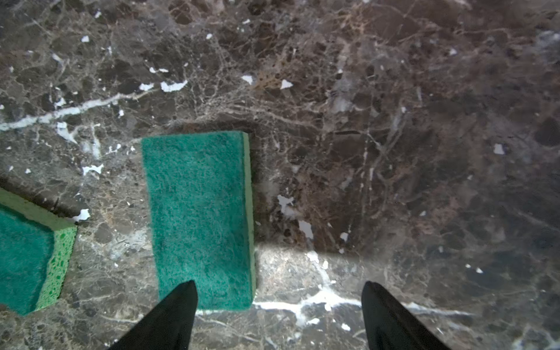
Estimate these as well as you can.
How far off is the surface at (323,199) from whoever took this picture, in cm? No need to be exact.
15
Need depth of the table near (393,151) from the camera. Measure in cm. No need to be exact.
14
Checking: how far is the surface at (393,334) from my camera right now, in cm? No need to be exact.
7
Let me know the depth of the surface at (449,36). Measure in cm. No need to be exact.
13
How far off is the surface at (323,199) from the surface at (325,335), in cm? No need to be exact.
10
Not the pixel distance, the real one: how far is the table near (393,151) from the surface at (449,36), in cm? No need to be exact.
8
